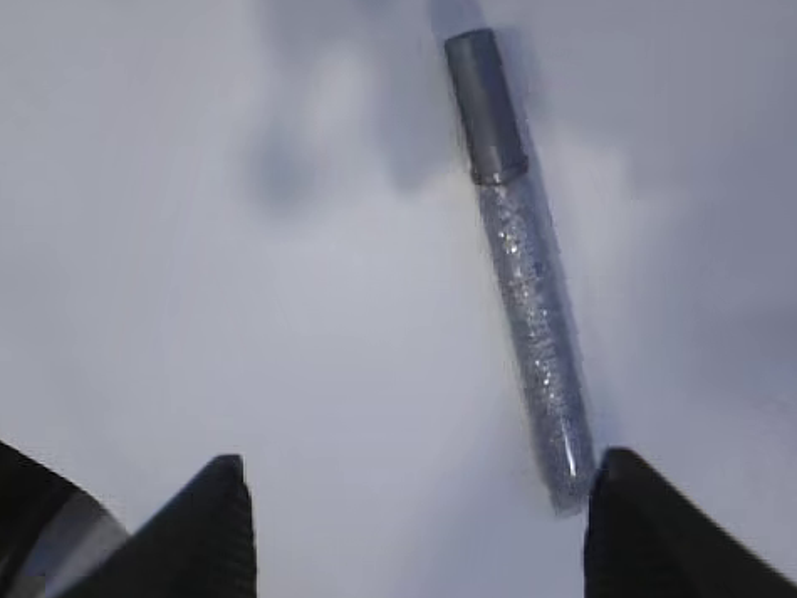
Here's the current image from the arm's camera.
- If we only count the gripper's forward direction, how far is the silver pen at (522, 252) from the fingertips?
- 8.3cm
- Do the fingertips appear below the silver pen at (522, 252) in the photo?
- Yes
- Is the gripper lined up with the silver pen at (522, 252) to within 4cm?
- Yes
